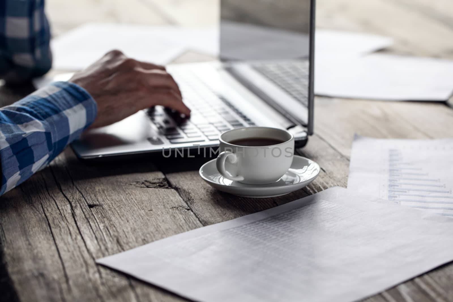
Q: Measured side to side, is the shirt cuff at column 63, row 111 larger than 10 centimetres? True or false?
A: false
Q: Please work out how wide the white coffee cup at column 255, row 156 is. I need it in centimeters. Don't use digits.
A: nine centimetres
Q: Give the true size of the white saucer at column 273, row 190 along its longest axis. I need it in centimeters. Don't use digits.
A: fourteen centimetres
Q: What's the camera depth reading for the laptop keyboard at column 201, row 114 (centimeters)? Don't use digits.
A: one hundred eleven centimetres
